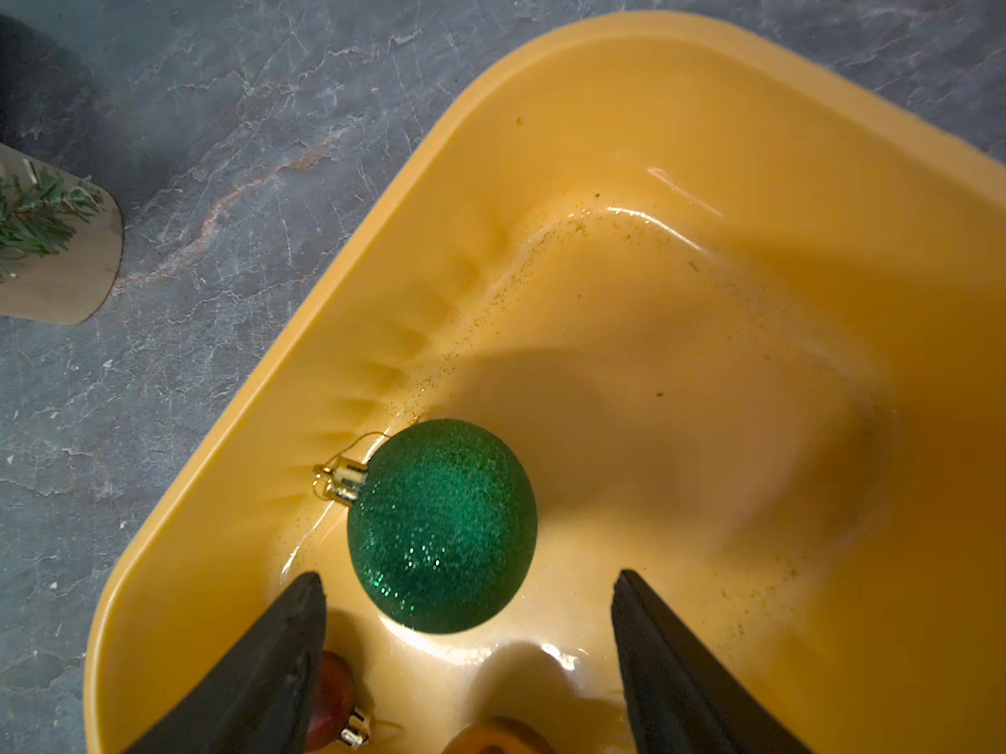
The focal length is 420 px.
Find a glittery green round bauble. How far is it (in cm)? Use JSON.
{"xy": [440, 522], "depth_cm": 11.1}
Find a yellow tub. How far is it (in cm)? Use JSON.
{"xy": [679, 265], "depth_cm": 14.9}
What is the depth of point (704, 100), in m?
0.105
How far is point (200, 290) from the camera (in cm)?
21.5
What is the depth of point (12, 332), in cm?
25.6
